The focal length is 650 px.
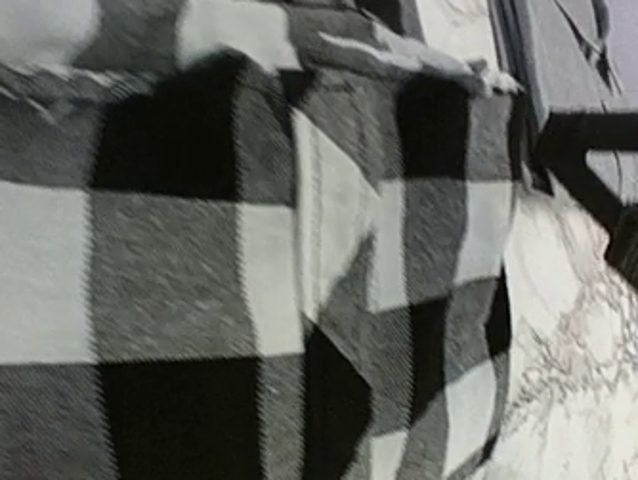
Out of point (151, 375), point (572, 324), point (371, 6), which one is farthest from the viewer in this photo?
point (572, 324)

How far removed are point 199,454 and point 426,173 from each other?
11.4 cm

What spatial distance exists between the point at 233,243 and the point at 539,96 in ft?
0.96

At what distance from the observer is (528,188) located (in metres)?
0.41

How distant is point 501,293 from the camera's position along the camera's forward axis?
0.26m

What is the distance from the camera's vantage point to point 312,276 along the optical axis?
0.17 m

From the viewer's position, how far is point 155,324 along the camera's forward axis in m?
0.14

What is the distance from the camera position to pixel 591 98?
445mm

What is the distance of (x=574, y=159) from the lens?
171 mm

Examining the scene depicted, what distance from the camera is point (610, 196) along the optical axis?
0.17m

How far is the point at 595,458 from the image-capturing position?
1.534ft

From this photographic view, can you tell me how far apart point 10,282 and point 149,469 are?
0.05 metres

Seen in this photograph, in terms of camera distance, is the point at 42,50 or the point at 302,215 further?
the point at 302,215

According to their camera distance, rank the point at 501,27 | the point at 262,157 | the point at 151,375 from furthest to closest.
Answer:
the point at 501,27 > the point at 262,157 > the point at 151,375

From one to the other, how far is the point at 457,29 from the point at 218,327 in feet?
0.90

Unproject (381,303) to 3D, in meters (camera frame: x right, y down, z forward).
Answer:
(0.018, 0.019, 0.189)

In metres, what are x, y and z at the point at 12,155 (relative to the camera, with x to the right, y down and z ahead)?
(-0.059, -0.016, 0.115)

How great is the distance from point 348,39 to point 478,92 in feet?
0.20

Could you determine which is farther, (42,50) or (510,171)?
(510,171)

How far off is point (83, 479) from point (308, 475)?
66mm

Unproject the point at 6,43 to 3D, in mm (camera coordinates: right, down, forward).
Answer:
(-58, -36, 105)

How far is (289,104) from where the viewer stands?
0.542ft

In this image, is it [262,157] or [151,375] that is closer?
[151,375]
